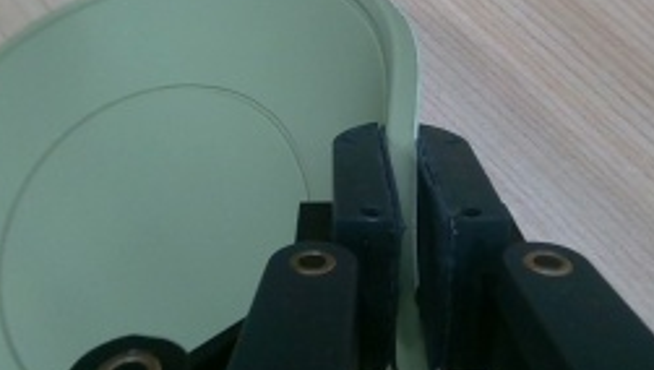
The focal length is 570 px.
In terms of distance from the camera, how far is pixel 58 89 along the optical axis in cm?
15.5

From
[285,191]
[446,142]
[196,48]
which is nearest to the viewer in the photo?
[446,142]

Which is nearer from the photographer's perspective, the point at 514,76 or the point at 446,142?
the point at 446,142

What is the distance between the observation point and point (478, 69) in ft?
0.523

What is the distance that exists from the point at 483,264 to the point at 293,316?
0.093 feet

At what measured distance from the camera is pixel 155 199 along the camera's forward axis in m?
0.133

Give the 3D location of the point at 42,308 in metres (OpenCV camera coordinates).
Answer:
(-0.061, 0.026, 0.125)

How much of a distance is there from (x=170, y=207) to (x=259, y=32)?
4.9 cm

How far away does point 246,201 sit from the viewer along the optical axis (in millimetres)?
126

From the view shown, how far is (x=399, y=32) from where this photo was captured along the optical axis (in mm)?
124

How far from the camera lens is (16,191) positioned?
14.3 centimetres

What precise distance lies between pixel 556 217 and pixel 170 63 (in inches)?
4.27

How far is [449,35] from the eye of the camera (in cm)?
16.3

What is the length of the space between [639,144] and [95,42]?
0.152m

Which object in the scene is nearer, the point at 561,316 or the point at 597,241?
the point at 561,316

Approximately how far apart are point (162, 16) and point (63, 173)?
5.0 cm

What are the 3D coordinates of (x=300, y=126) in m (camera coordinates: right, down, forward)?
(-0.006, -0.013, 0.128)

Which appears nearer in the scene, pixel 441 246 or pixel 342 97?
pixel 441 246

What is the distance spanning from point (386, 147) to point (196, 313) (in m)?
0.052

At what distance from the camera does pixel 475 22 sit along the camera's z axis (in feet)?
0.535

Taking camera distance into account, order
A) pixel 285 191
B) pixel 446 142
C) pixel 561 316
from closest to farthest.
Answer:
1. pixel 561 316
2. pixel 446 142
3. pixel 285 191

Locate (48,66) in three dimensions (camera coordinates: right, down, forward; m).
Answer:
(-0.078, -0.033, 0.159)

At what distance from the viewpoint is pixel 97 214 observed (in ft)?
0.440
